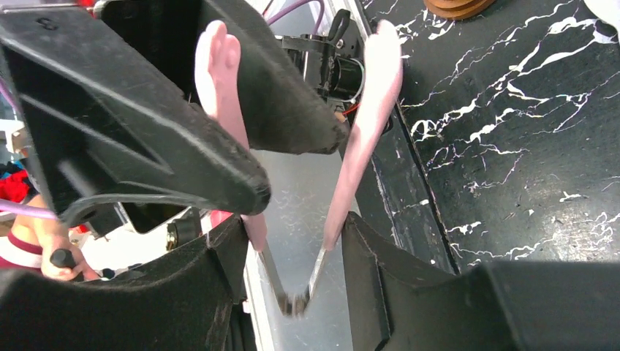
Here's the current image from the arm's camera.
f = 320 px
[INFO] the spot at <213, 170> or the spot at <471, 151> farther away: spot at <471, 151>
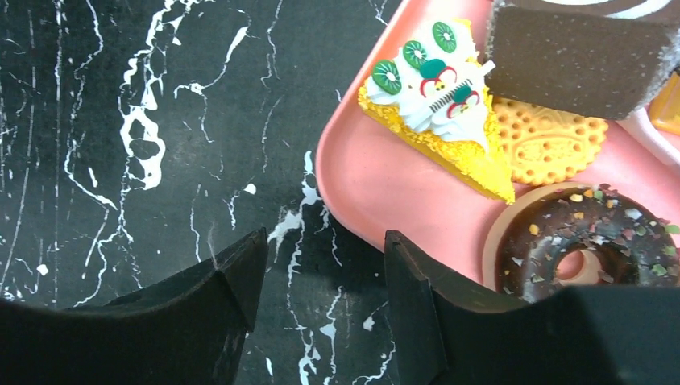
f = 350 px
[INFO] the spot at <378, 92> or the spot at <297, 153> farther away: spot at <297, 153>
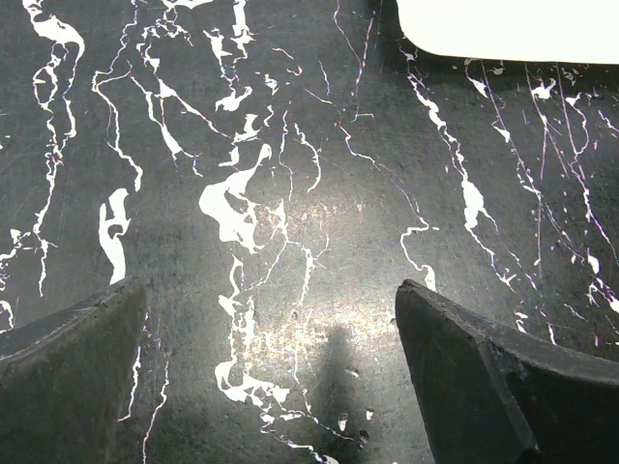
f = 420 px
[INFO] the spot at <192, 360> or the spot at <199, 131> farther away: spot at <199, 131>
